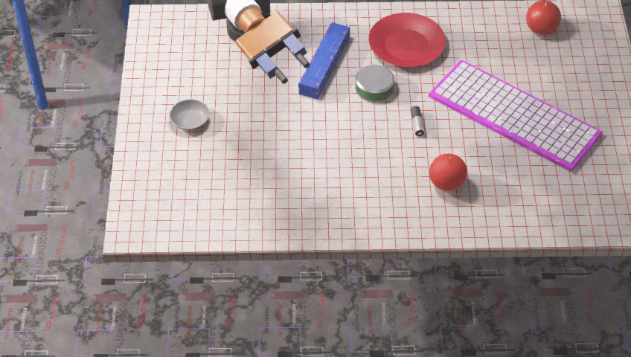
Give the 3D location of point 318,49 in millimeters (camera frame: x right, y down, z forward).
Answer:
(6, -287, 2908)

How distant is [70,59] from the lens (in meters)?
3.782

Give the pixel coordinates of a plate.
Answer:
[407,39]

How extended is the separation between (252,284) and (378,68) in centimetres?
71.6

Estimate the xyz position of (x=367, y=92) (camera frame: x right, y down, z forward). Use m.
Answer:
(0.112, -0.186, 2.834)

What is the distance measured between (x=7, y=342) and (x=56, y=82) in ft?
2.842

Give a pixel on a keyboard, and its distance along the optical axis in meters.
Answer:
(516, 114), 2.807 meters

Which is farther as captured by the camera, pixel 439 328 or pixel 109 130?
pixel 109 130

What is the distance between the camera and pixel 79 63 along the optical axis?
3.772 meters

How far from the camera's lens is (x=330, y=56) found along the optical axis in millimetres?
2894

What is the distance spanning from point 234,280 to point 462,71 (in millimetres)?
824

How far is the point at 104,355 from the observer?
314.9cm

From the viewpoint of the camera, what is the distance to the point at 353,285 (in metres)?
3.277

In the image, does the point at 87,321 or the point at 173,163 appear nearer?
the point at 173,163

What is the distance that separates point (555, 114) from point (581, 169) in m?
0.147

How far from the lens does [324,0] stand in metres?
3.527

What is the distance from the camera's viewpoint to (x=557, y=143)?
9.042 ft

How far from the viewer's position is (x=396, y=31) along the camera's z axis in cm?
298.8
